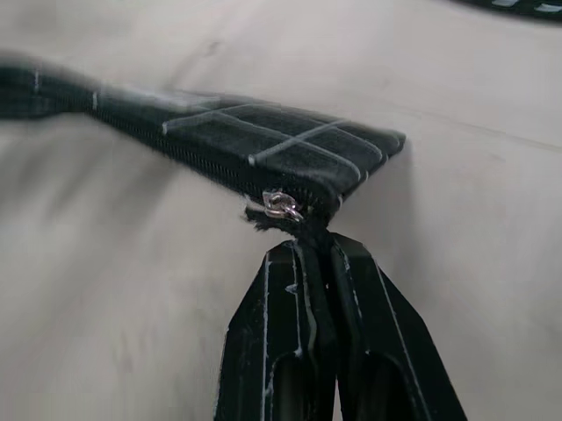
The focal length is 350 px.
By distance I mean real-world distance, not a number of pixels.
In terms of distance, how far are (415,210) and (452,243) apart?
0.068ft

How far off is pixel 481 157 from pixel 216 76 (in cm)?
17.8

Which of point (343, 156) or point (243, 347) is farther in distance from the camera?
point (343, 156)

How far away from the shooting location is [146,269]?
0.172 meters

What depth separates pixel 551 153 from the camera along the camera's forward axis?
0.514 feet

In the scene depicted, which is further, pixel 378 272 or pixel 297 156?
pixel 297 156

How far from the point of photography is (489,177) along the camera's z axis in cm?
15.7

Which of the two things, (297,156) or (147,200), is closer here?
(297,156)

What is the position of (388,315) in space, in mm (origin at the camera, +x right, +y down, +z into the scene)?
(20, 19, 63)

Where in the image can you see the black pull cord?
[306, 230]

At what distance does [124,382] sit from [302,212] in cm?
11.9

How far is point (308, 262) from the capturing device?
0.249 ft

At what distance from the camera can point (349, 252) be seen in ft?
0.253

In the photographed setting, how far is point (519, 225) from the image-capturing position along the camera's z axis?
0.144m

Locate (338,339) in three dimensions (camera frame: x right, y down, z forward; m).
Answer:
(0.011, 0.023, 0.063)

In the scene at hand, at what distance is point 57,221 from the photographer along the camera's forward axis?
0.208 m

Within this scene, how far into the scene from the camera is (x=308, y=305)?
0.066 metres

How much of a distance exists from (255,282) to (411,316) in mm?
31
